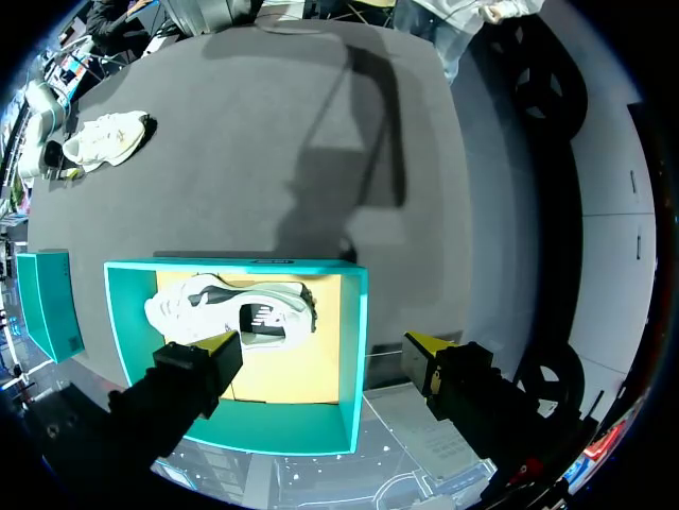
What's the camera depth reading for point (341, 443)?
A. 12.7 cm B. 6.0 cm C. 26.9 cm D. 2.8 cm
C.
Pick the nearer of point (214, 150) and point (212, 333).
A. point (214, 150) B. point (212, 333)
B.
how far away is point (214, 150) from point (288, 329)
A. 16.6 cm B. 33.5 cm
B.
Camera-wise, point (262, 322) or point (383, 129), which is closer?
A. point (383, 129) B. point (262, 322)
B.
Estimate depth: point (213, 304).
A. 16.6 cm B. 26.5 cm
B.
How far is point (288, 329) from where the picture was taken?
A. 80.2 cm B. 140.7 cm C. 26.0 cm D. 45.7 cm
C.
